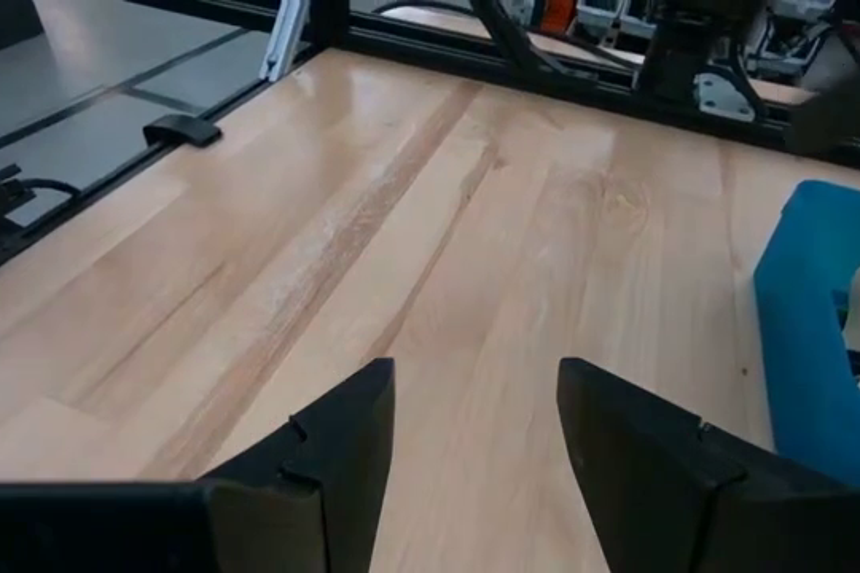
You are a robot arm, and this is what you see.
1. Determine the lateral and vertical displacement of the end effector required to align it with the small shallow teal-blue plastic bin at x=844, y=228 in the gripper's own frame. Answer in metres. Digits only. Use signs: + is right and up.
(+0.255, -0.022)
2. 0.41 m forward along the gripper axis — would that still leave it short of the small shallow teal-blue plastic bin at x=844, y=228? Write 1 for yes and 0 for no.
0
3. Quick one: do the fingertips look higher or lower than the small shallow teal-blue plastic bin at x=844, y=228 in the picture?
lower
